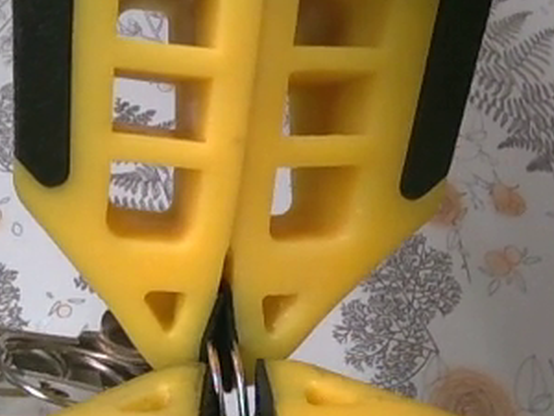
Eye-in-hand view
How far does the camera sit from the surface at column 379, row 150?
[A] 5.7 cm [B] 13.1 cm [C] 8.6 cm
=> C
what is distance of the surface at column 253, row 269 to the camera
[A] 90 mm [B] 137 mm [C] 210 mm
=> A
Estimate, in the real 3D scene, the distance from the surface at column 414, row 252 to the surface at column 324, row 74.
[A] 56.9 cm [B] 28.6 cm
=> B
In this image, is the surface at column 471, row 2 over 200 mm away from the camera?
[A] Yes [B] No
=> B
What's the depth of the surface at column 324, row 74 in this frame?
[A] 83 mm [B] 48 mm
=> A
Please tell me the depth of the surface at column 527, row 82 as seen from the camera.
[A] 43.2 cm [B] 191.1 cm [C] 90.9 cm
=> A
